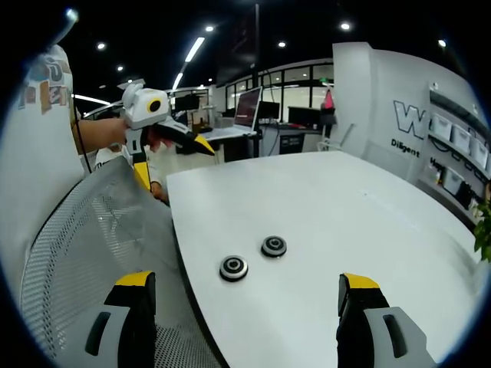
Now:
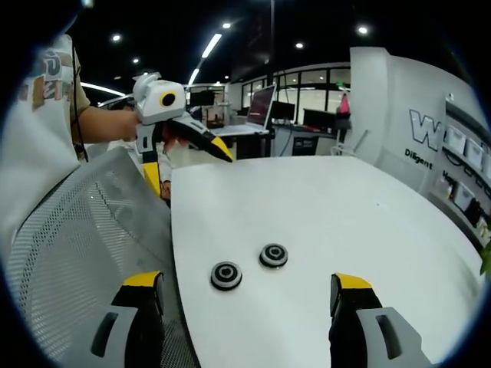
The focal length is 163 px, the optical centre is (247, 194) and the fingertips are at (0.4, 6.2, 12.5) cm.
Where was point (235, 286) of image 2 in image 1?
[242, 277]
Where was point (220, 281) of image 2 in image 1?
[228, 273]
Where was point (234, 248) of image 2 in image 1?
[236, 241]
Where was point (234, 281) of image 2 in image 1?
[241, 272]
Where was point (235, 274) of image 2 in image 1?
[242, 266]
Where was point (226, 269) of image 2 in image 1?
[234, 262]
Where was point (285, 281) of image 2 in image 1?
[286, 270]
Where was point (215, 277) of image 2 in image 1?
[223, 269]
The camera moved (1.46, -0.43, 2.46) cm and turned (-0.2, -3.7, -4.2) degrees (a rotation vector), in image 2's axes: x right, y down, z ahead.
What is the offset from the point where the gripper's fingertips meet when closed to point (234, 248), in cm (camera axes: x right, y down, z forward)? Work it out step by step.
Match in image 1: (236, 241)
Lens distortion: small
Without the rotation = (236, 241) rotated by (0.2, 3.7, 4.2) degrees = (243, 240)
Disparity in x = 243 - 234 = 9 px, too small to triangulate
Depth by eye ≈ 26.5 cm
Right of the camera ≈ -2.2 cm
Down from the camera ≈ 9.1 cm
Offset = (right, down, depth) - fingertips = (-2.2, 9.1, 26.5) - (0.4, 6.2, 12.5) = (-2.6, 2.9, 14.0) cm
Between the fingers? no
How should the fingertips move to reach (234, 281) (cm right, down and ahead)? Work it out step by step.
Match in image 1: (241, 272)
Lens distortion: small
Without the rotation = (241, 272) rotated by (0.2, 3.7, 4.2) degrees = (246, 271)
Disparity in x = 246 - 234 = 12 px
Pixels from centre = 246 - 247 = -1 px
Depth = (focal length × move right - pixels from centre × move ahead) / disparity = (163 × 1.46 - (-1) × 2.46) / 12 = (237.98 - (-2.46)) / 12 = 240.44 / 12 = 20.0 cm
Right of the camera ≈ -1.8 cm
Down from the camera ≈ 11.9 cm
Offset = (right, down, depth) - fingertips = (-1.8, 11.9, 20.0) - (0.4, 6.2, 12.5) = (-2.2, 5.7, 7.5) cm
Between the fingers? no
